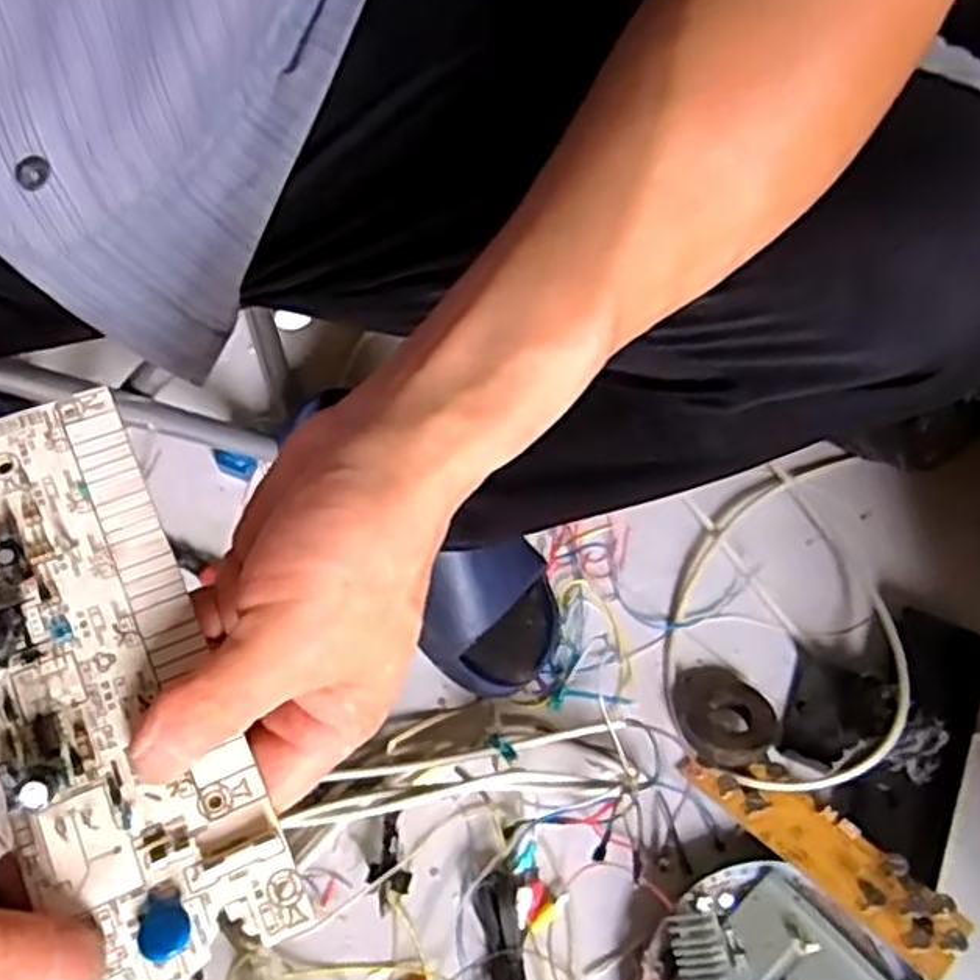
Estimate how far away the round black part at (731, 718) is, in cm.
69.9
